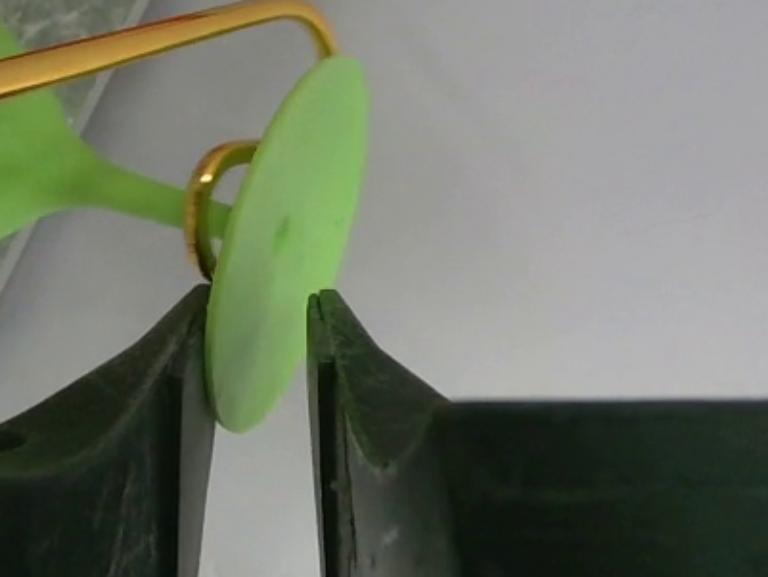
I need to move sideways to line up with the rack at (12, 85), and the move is 3 cm left.
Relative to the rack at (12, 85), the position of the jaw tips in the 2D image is lower.
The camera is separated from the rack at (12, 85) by 8 cm.
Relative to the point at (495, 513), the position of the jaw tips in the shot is higher.
